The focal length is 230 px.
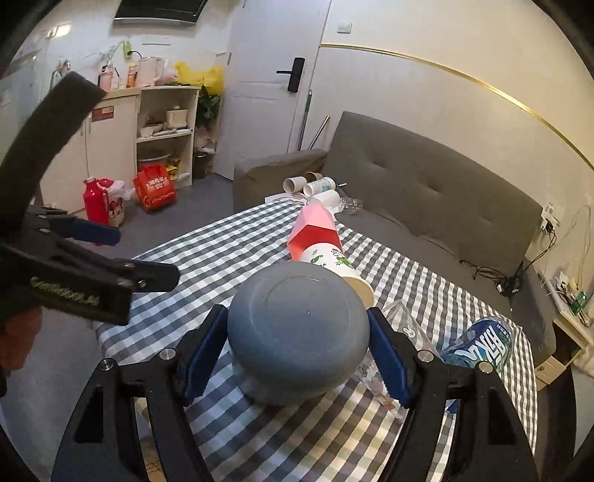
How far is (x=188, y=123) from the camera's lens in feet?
4.564

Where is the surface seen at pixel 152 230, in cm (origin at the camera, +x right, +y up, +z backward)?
(-80.4, 10.6, -108.9)

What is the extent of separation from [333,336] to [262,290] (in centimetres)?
3.6

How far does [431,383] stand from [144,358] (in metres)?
0.194

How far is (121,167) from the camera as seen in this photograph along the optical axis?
1.041 meters

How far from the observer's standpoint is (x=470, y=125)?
72.7 centimetres

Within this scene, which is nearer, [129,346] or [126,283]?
[126,283]

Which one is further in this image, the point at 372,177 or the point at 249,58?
the point at 249,58

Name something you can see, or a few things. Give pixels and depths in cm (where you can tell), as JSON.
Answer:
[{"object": "clear glass", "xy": [405, 326]}, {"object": "bottle", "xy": [479, 345], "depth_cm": 13.9}, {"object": "cup", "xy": [297, 326], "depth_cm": 8.8}]

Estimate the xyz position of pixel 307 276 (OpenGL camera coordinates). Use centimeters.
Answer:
(0.5, -1.3, -10.7)

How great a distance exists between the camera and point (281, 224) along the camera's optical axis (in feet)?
1.197

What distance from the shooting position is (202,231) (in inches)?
11.85

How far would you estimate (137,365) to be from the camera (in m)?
0.061

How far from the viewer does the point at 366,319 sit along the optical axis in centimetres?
10.0

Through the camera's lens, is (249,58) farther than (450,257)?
Yes

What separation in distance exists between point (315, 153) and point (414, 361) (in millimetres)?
1175

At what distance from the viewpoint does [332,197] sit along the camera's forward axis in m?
0.958

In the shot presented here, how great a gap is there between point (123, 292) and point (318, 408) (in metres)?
0.154
